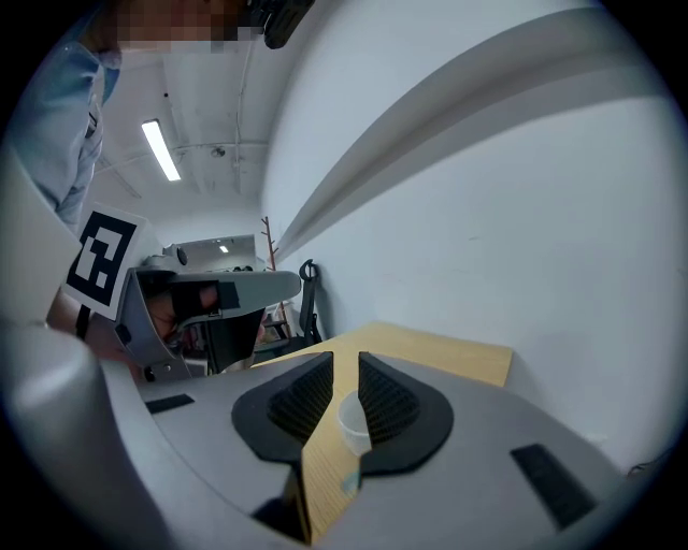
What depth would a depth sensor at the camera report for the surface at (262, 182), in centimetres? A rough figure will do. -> 251cm
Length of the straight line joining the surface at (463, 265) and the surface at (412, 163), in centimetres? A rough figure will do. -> 40cm
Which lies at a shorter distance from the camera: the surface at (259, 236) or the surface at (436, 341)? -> The surface at (436, 341)
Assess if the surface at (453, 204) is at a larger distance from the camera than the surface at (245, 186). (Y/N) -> N
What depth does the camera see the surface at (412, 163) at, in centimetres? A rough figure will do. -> 51cm
